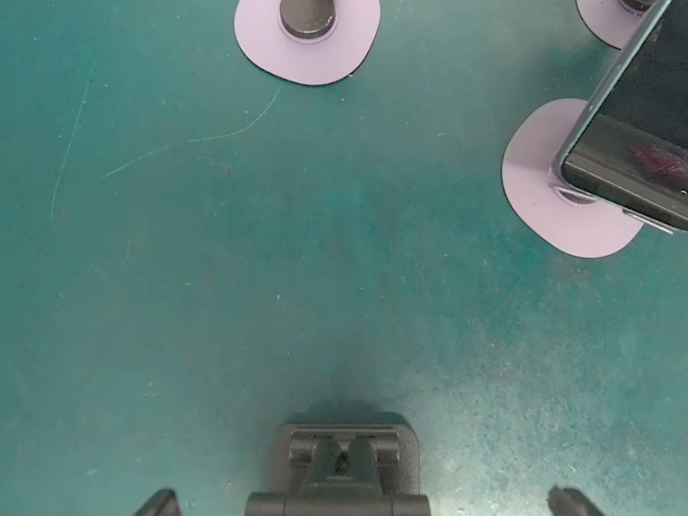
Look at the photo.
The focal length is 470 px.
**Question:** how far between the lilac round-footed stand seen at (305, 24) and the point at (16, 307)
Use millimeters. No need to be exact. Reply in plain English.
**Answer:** I'd say 207 mm.

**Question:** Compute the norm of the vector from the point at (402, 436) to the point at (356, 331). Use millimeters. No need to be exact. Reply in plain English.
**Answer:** Best guess: 52 mm.

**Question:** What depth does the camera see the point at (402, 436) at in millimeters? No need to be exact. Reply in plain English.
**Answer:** About 219 mm.

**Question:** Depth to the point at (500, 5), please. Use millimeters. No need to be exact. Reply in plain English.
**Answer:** About 277 mm from the camera.

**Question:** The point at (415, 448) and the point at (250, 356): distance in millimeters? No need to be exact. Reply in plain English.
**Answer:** I get 90 mm.

